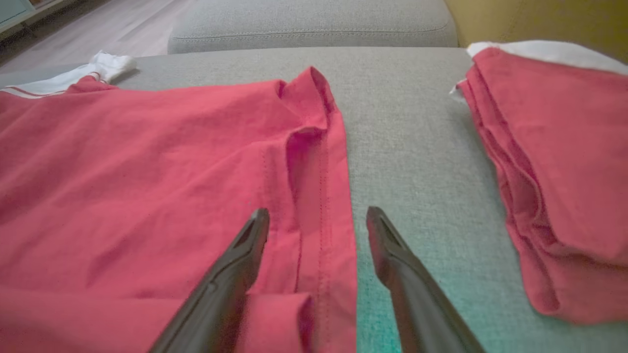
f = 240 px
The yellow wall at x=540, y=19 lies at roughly 0.304 m from the camera.
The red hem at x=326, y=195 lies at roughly 0.135 m from the camera.
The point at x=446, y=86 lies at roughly 0.199 m from the camera.
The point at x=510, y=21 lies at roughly 0.329 m from the camera.
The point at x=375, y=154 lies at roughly 0.153 m from the camera.
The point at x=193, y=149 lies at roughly 0.143 m from the camera.
